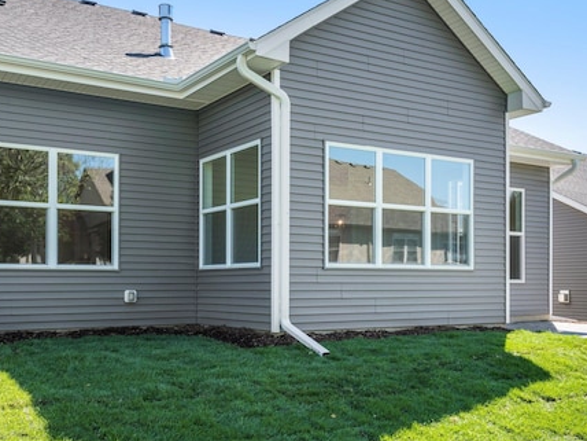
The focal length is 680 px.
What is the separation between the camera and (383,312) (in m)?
8.44

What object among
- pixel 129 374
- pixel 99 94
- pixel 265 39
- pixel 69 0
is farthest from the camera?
pixel 69 0

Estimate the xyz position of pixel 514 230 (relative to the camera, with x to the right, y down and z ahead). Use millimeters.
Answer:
(3944, 170, 12216)

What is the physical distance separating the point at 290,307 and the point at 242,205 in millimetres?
1468

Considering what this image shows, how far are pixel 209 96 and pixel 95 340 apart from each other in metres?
3.34

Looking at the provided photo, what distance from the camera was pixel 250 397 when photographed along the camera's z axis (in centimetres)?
520

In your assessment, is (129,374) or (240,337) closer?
(129,374)

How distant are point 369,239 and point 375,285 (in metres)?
0.56

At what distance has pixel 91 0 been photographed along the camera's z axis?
11970 millimetres

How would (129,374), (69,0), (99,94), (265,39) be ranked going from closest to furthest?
1. (129,374)
2. (265,39)
3. (99,94)
4. (69,0)

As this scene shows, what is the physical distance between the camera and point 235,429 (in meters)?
4.57

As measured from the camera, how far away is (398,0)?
8.84m

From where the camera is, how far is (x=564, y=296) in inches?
741

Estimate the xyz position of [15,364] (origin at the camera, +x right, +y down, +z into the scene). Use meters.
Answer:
(-2.45, 1.27, 6.03)

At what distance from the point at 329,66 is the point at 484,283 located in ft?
12.2

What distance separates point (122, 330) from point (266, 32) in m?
4.07

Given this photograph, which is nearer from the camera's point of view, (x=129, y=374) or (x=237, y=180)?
(x=129, y=374)

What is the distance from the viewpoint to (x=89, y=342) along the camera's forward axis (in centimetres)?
748

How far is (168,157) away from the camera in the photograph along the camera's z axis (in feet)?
30.2

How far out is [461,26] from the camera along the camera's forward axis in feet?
29.9

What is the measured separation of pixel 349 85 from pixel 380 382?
393 cm

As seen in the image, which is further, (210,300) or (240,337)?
(210,300)

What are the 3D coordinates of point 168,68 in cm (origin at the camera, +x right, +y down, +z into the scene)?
(-176, -214, 956)
